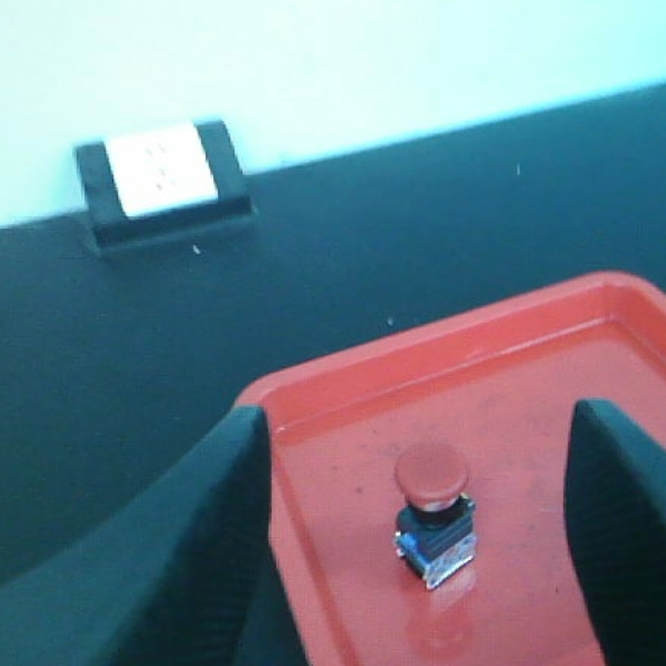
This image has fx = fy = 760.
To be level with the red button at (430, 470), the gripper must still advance 22.1cm.
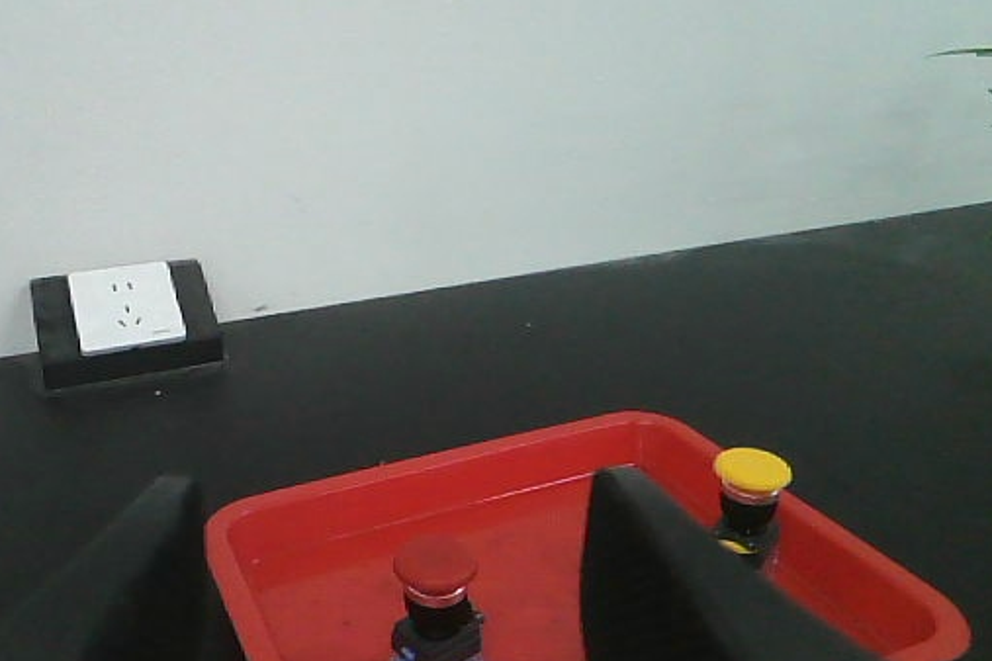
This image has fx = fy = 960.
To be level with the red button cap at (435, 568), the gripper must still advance 26.0cm.
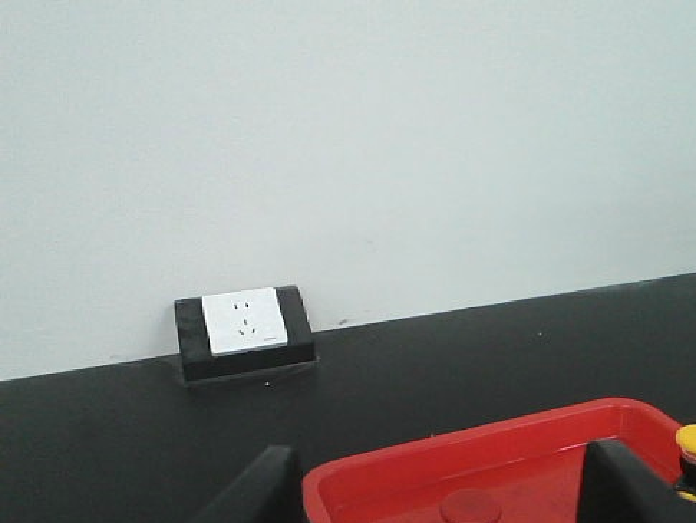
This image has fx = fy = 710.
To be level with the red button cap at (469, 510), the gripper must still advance 26.1cm.
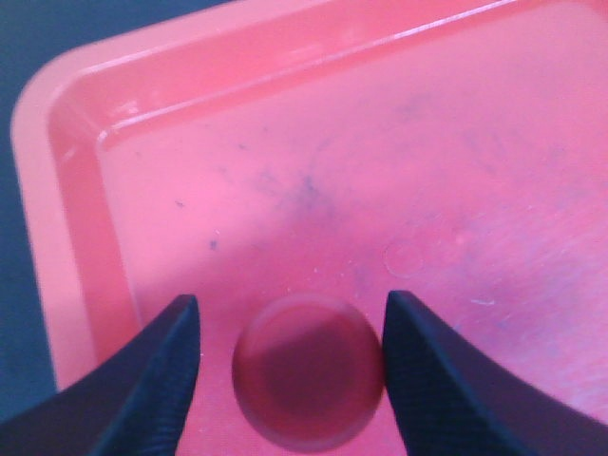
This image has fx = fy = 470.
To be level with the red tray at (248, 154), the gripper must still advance 12.5cm.
